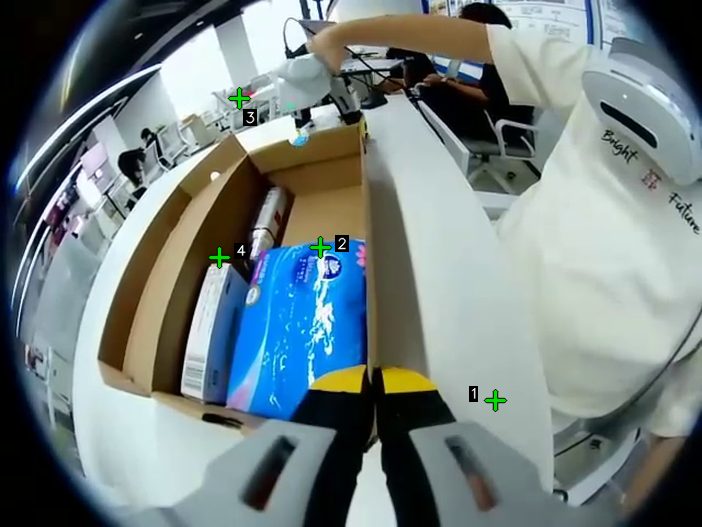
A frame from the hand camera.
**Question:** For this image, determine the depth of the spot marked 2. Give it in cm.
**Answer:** 17.4 cm

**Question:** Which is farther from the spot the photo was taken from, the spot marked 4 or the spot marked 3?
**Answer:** The spot marked 3

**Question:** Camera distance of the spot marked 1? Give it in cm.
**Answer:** 14.2 cm

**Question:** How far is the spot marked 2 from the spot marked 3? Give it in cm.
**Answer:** 418.9 cm

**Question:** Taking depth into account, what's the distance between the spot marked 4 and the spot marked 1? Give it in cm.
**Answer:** 27.9 cm

